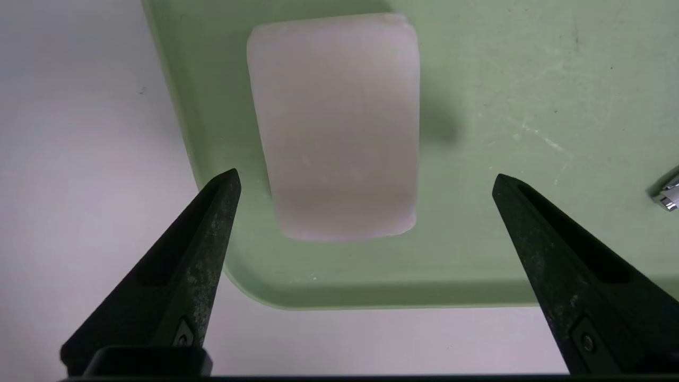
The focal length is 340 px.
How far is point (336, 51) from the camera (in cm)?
11.3
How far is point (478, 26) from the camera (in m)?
0.131
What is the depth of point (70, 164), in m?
0.172
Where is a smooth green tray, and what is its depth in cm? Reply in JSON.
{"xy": [550, 73], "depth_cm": 13.6}
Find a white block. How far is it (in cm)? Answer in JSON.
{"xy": [333, 65], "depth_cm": 11.5}
